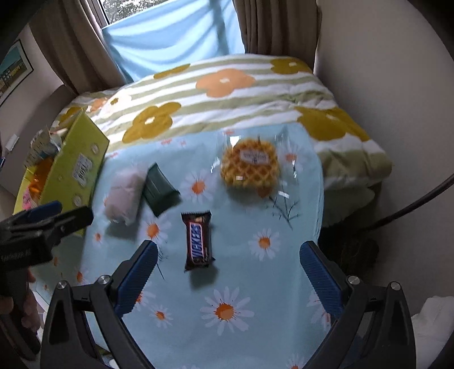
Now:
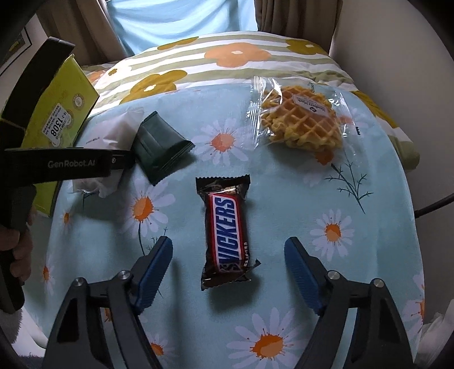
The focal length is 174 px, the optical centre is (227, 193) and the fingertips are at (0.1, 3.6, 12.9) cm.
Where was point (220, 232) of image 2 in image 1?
[193, 243]
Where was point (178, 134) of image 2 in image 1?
[170, 185]
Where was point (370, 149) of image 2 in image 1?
[306, 180]
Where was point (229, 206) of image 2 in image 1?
[198, 228]
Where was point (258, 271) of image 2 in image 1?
[215, 264]
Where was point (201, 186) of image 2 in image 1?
[184, 217]
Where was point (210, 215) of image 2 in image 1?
[188, 234]
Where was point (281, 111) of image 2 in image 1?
[231, 165]
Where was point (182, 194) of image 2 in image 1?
[174, 221]
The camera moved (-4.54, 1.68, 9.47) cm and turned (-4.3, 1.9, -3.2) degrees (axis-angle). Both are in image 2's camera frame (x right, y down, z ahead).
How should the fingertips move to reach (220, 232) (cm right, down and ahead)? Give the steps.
In image 1: (193, 243)
Lens distortion: small
With the camera's turn undone = (193, 243) rotated by (4.3, -1.9, 3.2) degrees = (185, 227)
Parallax in x = 185 - 220 = -35 px
Pixels from centre = 185 - 227 = -42 px
Depth = (focal length * move right - pixels from centre * move ahead) / parallax = (174 * (-4.54) - (-42) * 9.47) / (-35) = (-789.96 - (-397.74)) / (-35) = -392.22 / (-35) = 11.2 cm
Right of the camera = (x - centre x) * depth / focal length = (220 - 227) * 11.2 / 174 = -0.5 cm
Down from the camera = (y - centre y) * depth / focal length = (232 - 193) * 11.2 / 174 = 2.5 cm
From the fingertips = (right, down, depth) - fingertips = (-0.5, 2.5, 11.2) - (0.1, 3.6, 12.9) = (-0.6, -1.1, -1.7) cm
Would closing now pinch that exact spot? maybe
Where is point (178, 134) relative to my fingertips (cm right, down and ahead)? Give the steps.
In image 1: (170, 185)
Lens distortion: too large to triangulate
Estimated depth ~ 15.4 cm
Right of the camera ~ -4.6 cm
Down from the camera ~ -5.6 cm
From the fingertips = (right, down, depth) - fingertips = (-4.6, -5.6, 15.4) - (0.1, 3.6, 12.9) = (-4.7, -9.2, 2.5) cm
Would closing now pinch that exact spot? no
